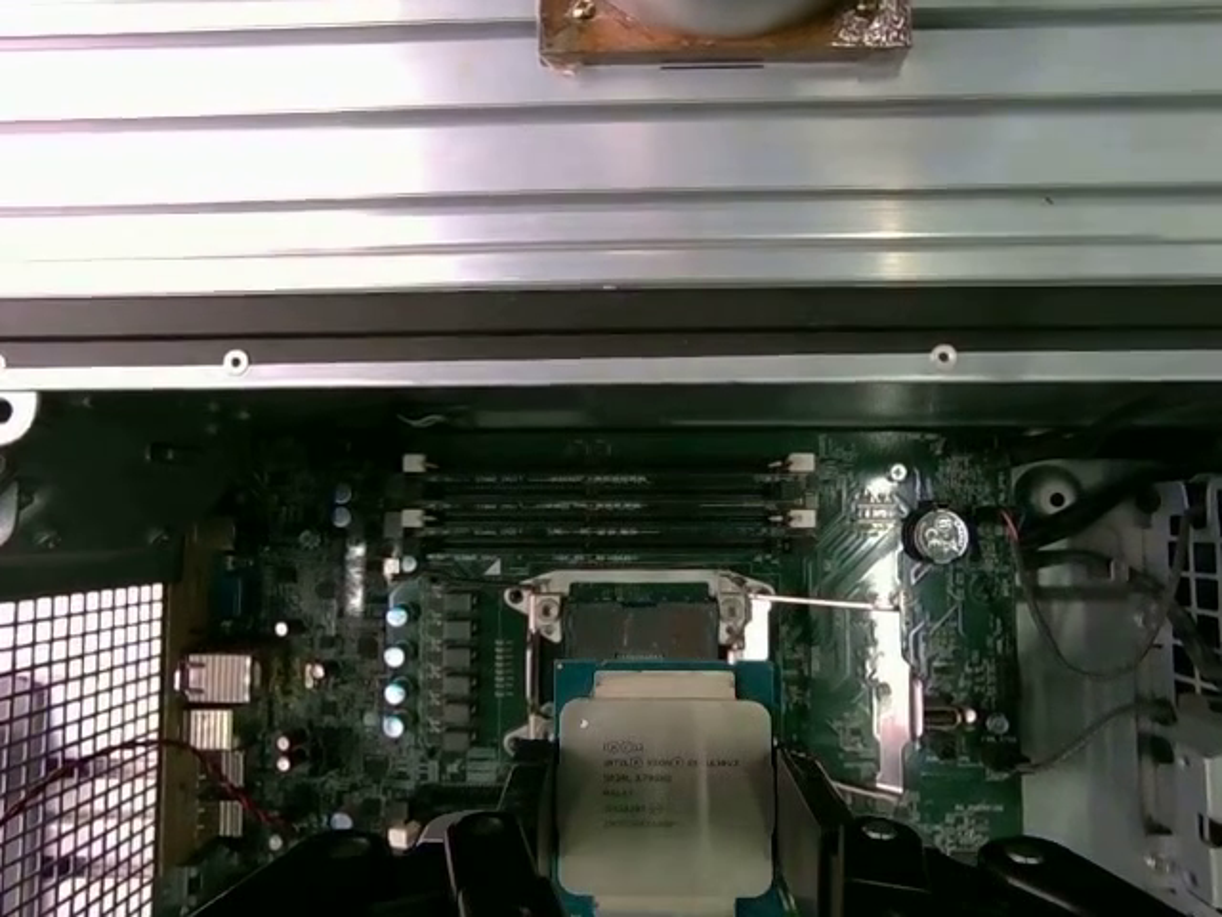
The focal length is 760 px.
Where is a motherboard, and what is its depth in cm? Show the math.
Position in the image: (405, 583)
Edges: (187, 669), (1012, 620)
Size in the image = √((1012 − 187)² + (669 − 620)²) = 826 px
True size ≈ 30.2 cm
Distance = focal length × true size ÷ size in the image = 760 × 30.2 ÷ 826 = 27.8 cm
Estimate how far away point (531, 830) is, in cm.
11.8
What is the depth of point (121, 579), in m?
0.236
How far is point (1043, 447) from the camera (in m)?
0.300
